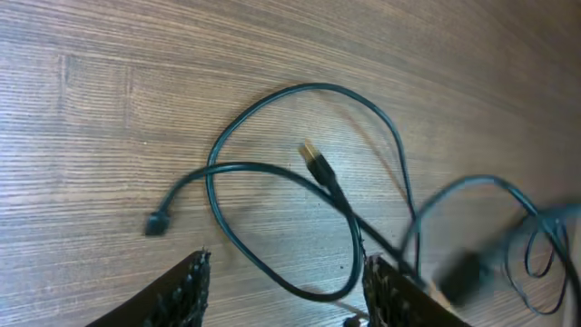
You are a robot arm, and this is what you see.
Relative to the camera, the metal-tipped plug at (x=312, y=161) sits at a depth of 285 millimeters.
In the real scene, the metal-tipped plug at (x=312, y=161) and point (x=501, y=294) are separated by 480 millimeters, point to point.
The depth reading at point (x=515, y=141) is 491 millimeters.
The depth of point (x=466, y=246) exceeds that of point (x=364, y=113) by 126 millimeters.
